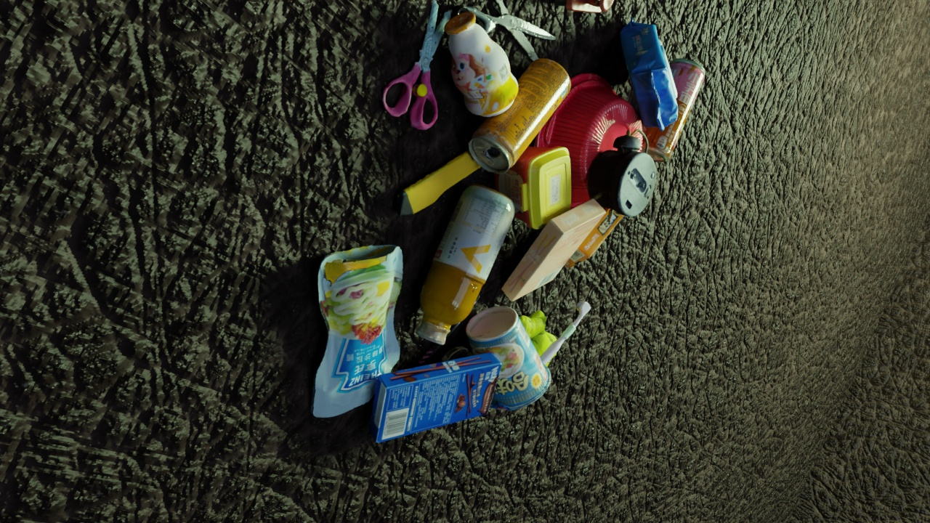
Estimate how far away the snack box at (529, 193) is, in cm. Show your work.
Endpoints: (534, 146), (534, 229)
Actual size ≈ 10.1 cm
Size in the image = 229 − 146 = 83 px
Focal length ≈ 670 px
Distance = focal length × actual size / size in the image = 670 × 10.1 / 83 = 81.5 cm
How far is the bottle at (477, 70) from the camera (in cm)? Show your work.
Endpoints: (454, 16), (503, 113)
Actual size ≈ 11.7 cm
Size in the image = √((503 − 454)² + (113 − 16)²) = 109 px
Distance = focal length × actual size / size in the image = 670 × 11.7 / 109 = 71.9 cm
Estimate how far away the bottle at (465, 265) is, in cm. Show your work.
Endpoints: (495, 190), (428, 341)
Actual size ≈ 19.4 cm
Size in the image = √((495 − 428)² + (341 − 190)²) = 165 px
Distance = focal length × actual size / size in the image = 670 × 19.4 / 165 = 78.8 cm
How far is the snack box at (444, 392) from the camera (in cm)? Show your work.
Endpoints: (373, 411), (497, 379)
Actual size ≈ 15.4 cm
Size in the image = √((497 − 373)² + (411 − 379)²) = 128 px
Distance = focal length × actual size / size in the image = 670 × 15.4 / 128 = 80.6 cm
